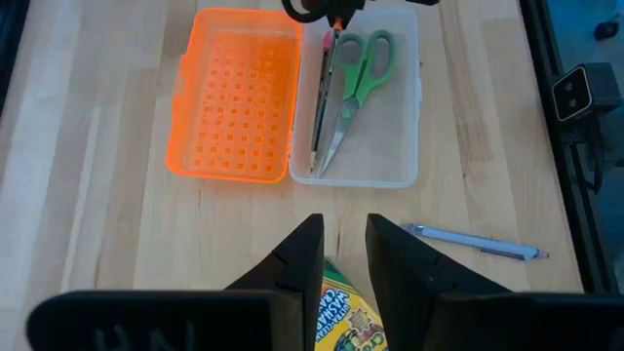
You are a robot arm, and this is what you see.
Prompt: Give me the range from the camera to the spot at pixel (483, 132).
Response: 0.351 m

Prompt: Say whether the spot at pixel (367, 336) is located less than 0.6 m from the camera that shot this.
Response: yep

